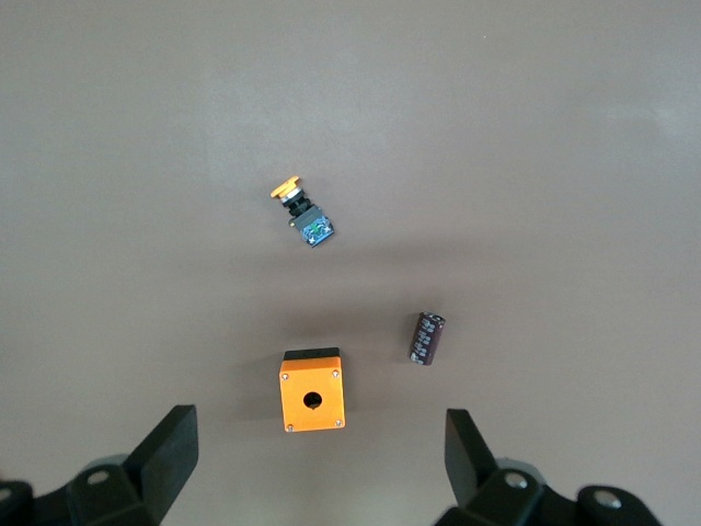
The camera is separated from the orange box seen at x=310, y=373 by 496 mm.
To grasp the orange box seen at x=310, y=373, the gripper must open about 72 mm.
